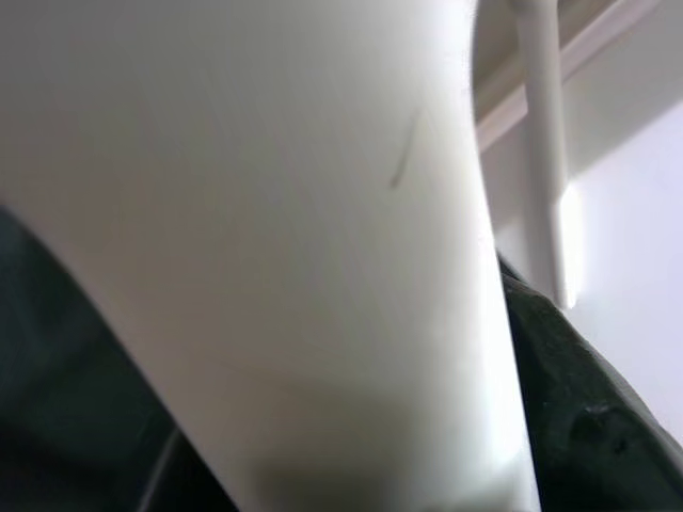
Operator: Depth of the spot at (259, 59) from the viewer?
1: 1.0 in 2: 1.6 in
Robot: 2
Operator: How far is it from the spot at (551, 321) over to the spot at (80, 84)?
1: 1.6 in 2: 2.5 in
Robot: 2
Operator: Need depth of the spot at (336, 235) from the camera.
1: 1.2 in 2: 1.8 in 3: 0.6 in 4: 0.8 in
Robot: 2
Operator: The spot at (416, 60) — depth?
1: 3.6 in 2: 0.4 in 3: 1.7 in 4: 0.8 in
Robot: 3
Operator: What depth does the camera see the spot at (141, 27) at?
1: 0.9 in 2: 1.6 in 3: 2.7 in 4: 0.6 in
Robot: 2
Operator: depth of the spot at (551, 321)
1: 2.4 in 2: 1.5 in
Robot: 1
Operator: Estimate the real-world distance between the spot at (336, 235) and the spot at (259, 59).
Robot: 0.7 in.
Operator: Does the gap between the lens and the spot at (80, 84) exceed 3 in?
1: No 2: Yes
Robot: 1
